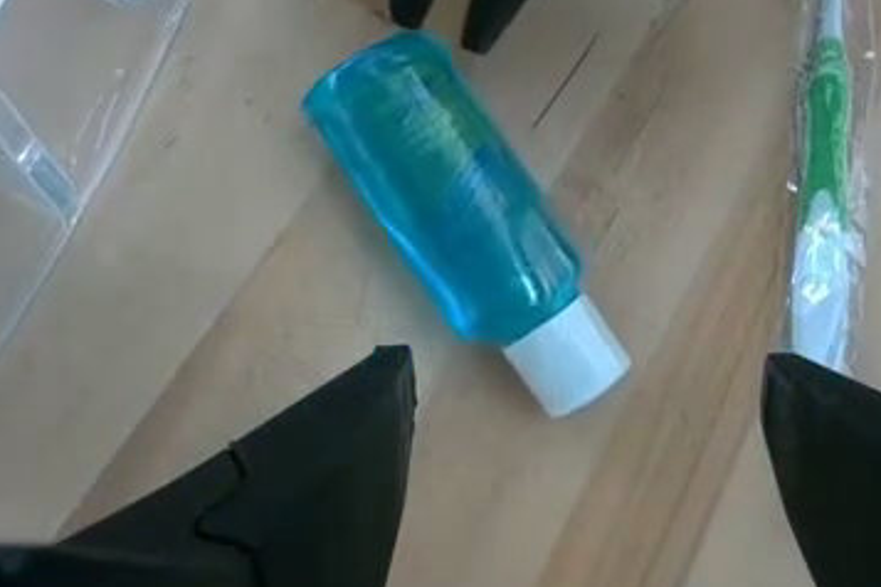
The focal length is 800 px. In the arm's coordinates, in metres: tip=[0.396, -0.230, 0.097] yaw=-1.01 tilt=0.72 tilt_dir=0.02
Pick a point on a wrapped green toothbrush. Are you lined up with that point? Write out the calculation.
Wrapped green toothbrush: at (823, 114)
Going straight down, the gripper lands at: (424, 409)
Error right in the picture ≈ 0.109 m
Error up in the picture ≈ 0.081 m
Picture right, in the arm's axes = (cos(yaw), sin(yaw)) = (cos(-1.01), sin(-1.01)) = (0.532, -0.847)
Picture up, in the arm's axes = (-sin(yaw), cos(yaw)) = (0.847, 0.532)
Move = error right * picture right + error up * picture up = 0.109 * (0.532, -0.847) + 0.081 * (0.847, 0.532) = (0.127, -0.049) m
New position = tip + move = (0.396, -0.230) + (0.127, -0.049) = (0.523, -0.279) m
Distance to move = sqrt(0.127^2 + (-0.049)^2) = 0.136 m
Lined up (within 0.02 m)? 0.136 >= 0.02, so no
